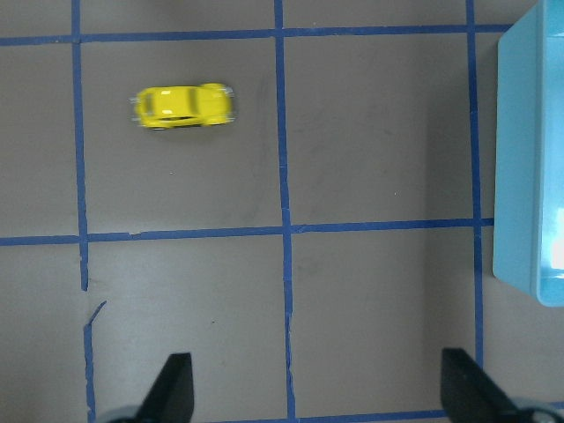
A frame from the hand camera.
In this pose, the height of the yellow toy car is 2.9cm.
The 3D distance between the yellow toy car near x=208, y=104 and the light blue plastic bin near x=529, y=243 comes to 38.2cm.
